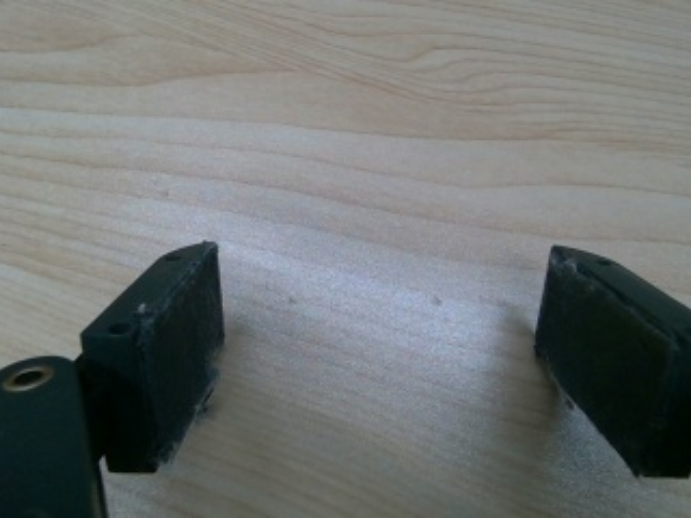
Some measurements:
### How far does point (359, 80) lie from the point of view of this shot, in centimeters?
about 13.8 centimeters

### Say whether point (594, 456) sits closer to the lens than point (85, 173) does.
yes

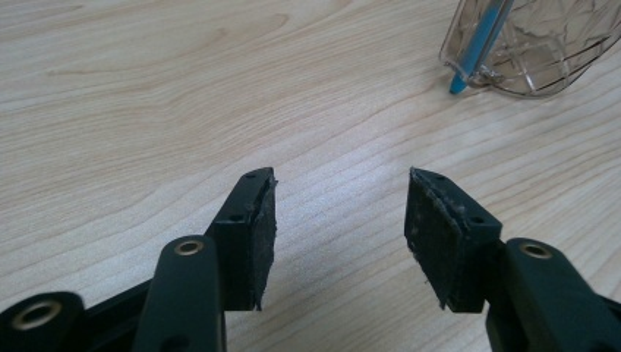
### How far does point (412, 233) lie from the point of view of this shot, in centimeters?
about 9.6 centimeters

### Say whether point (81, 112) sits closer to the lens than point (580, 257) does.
no

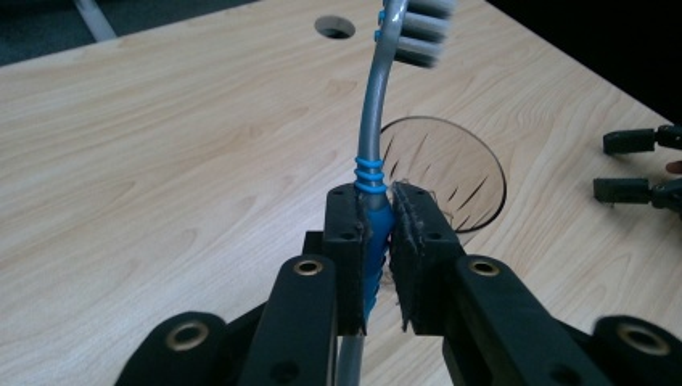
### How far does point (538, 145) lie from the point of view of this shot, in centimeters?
about 35.8 centimeters

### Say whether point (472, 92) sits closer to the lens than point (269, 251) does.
no

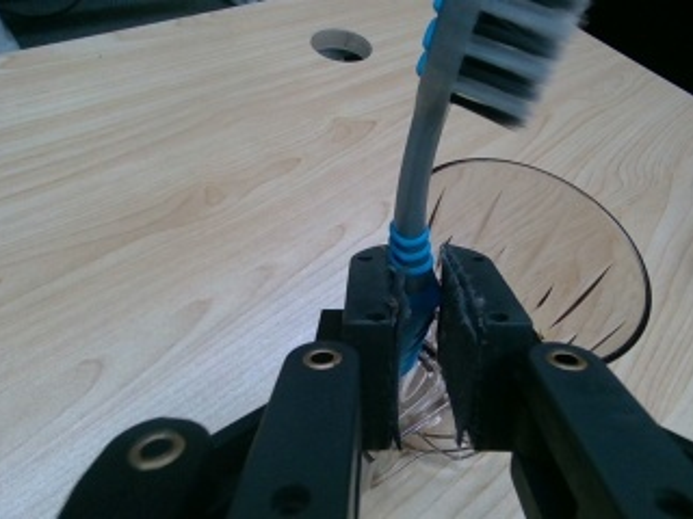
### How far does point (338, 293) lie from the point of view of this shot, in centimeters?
about 23.6 centimeters

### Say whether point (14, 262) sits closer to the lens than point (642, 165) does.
yes

